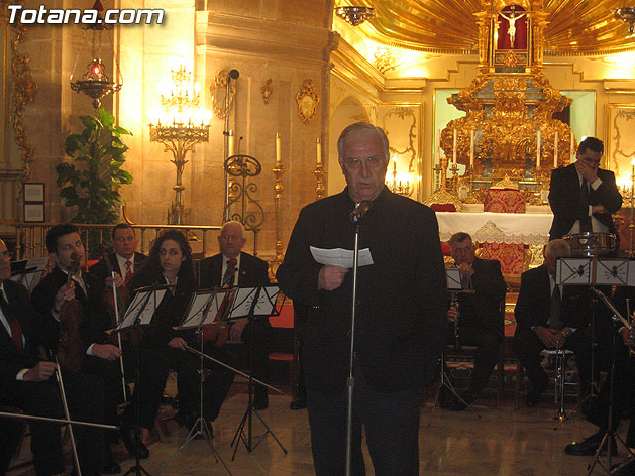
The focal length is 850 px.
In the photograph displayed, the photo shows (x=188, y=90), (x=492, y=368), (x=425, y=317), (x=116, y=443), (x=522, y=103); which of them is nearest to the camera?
(x=425, y=317)

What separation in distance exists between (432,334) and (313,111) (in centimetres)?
945

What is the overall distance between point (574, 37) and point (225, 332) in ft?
42.7

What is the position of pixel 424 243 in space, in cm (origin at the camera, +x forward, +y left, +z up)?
(309, -39, -2)

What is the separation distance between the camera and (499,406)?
687cm

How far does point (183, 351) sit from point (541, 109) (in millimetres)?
9983

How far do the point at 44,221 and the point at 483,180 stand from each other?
7.71 meters

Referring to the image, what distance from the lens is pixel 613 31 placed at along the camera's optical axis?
16635 millimetres

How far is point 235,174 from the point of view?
408 inches

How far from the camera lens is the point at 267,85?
1182 centimetres

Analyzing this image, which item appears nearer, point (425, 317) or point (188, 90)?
point (425, 317)

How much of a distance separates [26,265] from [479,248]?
289 inches

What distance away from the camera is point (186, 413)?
5938 millimetres

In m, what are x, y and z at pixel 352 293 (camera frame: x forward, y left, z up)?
(2.91, -0.12, -0.19)

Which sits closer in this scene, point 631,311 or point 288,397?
point 631,311

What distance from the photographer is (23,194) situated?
32.0ft

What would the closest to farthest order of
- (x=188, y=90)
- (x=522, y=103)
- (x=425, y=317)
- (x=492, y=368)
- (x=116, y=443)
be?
(x=425, y=317) < (x=116, y=443) < (x=492, y=368) < (x=188, y=90) < (x=522, y=103)

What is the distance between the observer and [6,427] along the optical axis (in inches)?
170

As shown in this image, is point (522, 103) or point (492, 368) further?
point (522, 103)

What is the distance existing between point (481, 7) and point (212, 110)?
7.08m

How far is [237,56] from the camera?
11.6m

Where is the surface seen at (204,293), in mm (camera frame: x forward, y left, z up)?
(5067, 670, -332)

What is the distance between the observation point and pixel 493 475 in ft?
16.5
